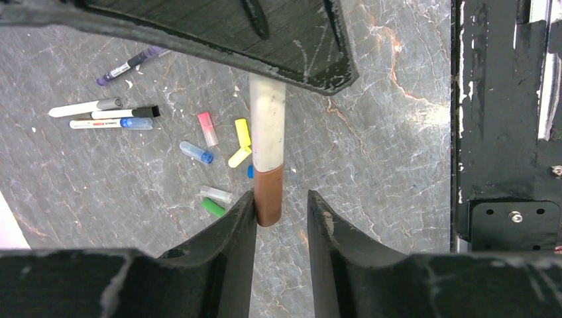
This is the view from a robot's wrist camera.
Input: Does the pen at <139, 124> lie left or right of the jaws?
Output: Left
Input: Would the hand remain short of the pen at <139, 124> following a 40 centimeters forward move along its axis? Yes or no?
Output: No
